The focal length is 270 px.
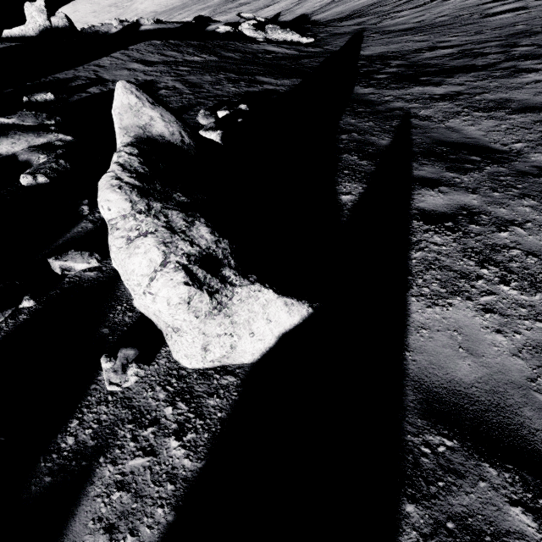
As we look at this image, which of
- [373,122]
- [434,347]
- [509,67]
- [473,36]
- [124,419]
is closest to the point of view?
[124,419]

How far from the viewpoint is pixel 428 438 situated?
2.50 meters

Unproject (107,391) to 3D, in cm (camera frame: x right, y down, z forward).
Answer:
(-171, 127, 284)

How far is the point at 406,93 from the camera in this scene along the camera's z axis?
8367 mm

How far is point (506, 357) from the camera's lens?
2.90 m

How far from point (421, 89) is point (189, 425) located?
419 inches

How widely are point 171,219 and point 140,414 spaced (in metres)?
1.96

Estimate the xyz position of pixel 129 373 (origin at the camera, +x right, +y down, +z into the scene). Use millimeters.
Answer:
(-1510, 1102, 2902)

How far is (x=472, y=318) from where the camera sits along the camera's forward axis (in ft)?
10.5

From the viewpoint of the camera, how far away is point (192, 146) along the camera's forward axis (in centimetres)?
318

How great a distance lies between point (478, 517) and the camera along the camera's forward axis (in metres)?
2.13

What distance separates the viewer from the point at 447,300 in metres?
3.38

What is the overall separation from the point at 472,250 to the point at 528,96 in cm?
639

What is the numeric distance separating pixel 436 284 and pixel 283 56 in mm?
15565

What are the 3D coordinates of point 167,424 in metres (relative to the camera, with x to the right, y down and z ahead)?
(-1.02, 1.50, 2.65)

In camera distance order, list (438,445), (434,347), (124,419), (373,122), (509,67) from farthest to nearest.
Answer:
1. (509,67)
2. (373,122)
3. (434,347)
4. (124,419)
5. (438,445)

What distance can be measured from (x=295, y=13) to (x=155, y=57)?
47.0 metres

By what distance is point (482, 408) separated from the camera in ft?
8.57

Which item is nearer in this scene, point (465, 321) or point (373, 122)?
point (465, 321)

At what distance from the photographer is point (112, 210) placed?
2.42 meters

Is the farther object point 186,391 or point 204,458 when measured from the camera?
point 186,391

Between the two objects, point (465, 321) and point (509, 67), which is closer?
point (465, 321)

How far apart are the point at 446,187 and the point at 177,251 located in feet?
15.7
